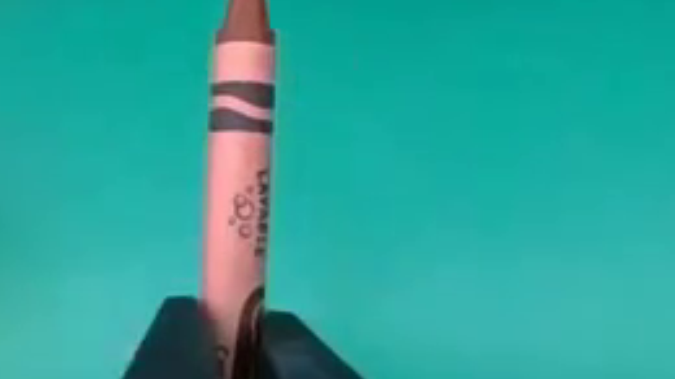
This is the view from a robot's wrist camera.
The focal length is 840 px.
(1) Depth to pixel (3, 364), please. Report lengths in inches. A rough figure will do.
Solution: Around 7 in
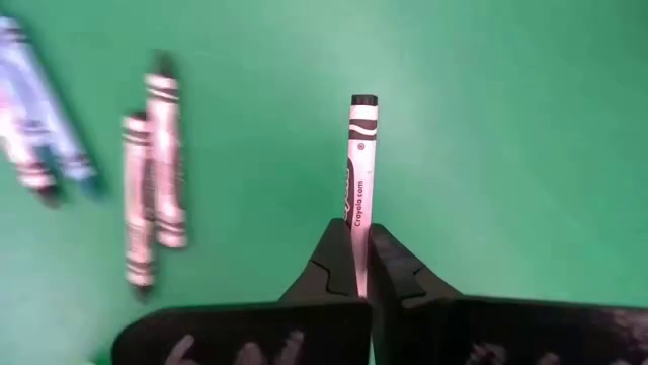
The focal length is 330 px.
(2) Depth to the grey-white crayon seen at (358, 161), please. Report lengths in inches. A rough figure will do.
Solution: Around 4 in
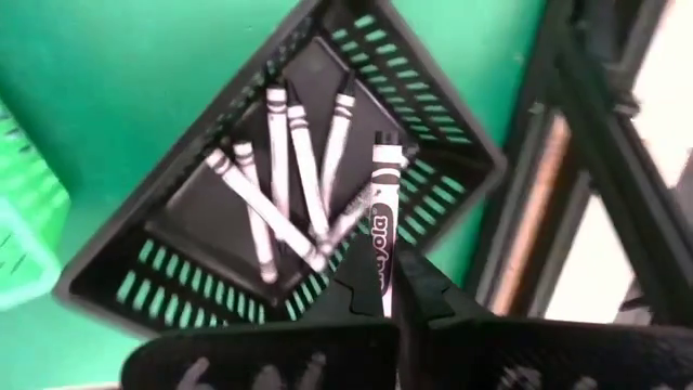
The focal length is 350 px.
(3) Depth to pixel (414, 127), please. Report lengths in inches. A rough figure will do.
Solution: Around 7 in
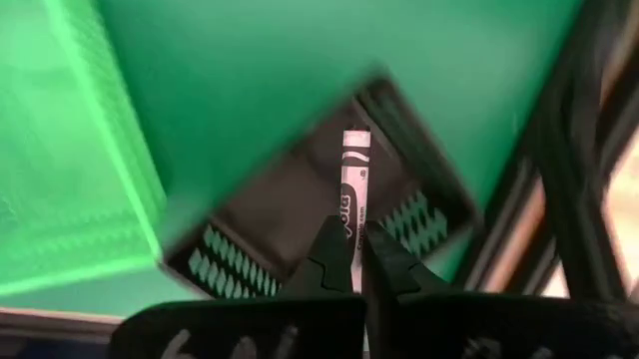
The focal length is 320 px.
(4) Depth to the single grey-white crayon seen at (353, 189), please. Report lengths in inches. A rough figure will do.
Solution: Around 4 in
